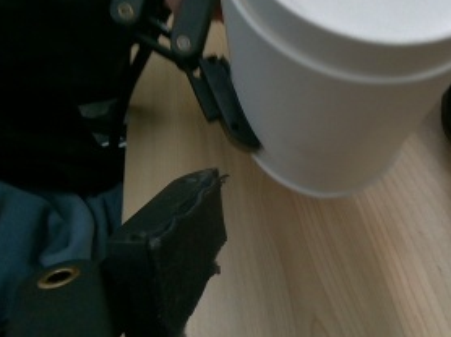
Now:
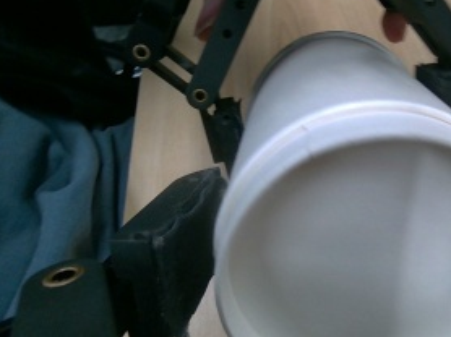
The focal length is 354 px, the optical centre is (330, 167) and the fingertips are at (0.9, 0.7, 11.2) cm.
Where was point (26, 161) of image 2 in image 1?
[29, 231]
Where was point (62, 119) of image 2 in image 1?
[58, 191]
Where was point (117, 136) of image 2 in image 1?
[109, 201]
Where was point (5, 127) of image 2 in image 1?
[9, 205]
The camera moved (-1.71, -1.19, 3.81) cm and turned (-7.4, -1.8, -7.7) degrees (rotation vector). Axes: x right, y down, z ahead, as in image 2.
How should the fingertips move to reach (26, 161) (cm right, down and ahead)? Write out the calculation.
Same point in image 1: (29, 231)
Lens distortion: small
Corrected for the turn = (29, 231) rotated by (7.4, 1.8, 7.7) degrees = (47, 145)
Parallax in x = 47 − 26 = 21 px
Pixels from centre = 47 − 330 = -283 px
Depth = (focal length × move right − pixels from centre × move ahead) / parallax = (354 × (-1.71) − (-283) × 3.81) / 21 = (-605.34 − (-1078.23)) / 21 = 472.89 / 21 = 22.5 cm
Right of the camera ≈ -19.5 cm
Down from the camera ≈ -0.4 cm
From the fingertips = (right, down, depth) − fingertips = (-19.5, -0.4, 22.5) − (0.9, 0.7, 11.2) = (-20.4, -1.1, 11.3) cm
Would the fingertips close on that exact spot? no
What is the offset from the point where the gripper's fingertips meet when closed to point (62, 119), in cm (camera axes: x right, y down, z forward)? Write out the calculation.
Same point in image 1: (58, 191)
Lens distortion: small
Corrected for the turn = (58, 191) rotated by (7.4, 1.8, 7.7) degrees = (76, 110)
Parallax in x = 76 − 62 = 14 px
Pixels from centre = 76 − 330 = -254 px
Depth = (focal length × move right − pixels from centre × move ahead) / parallax = (354 × (-1.71) − (-254) × 3.81) / 14 = (-605.34 − (-967.74)) / 14 = 362.4 / 14 = 25.9 cm
Right of the camera ≈ -19.8 cm
Down from the camera ≈ -3.6 cm
From the fingertips = (right, down, depth) − fingertips = (-19.8, -3.6, 25.9) − (0.9, 0.7, 11.2) = (-20.7, -4.3, 14.7) cm
Would the fingertips close on that exact spot? no
